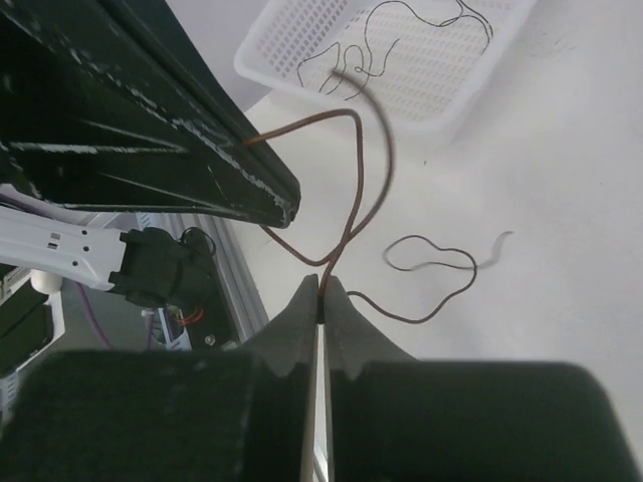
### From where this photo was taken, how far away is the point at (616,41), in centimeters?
42.1 cm

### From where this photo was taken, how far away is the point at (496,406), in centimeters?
3.0 cm

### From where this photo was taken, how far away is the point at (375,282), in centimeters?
44.8 cm

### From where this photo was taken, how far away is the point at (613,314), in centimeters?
33.9 cm

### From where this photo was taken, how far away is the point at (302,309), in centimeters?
10.7 cm

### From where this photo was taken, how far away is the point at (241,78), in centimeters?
67.6 cm

